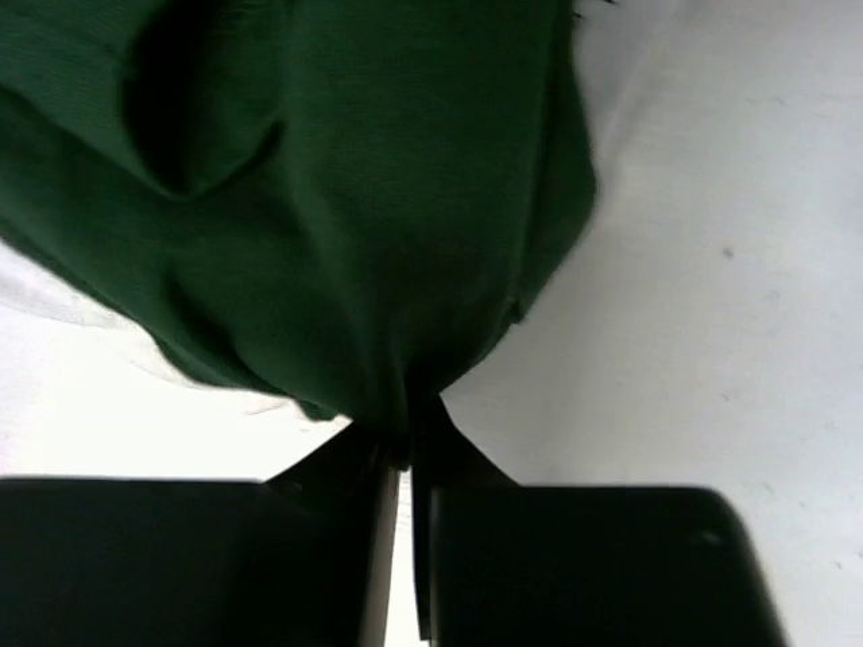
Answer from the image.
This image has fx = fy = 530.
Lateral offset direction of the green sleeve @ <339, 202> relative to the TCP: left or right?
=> left
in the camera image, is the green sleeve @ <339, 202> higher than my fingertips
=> yes
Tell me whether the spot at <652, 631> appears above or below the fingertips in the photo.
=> below
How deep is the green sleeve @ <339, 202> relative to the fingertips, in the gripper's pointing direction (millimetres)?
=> about 8 millimetres
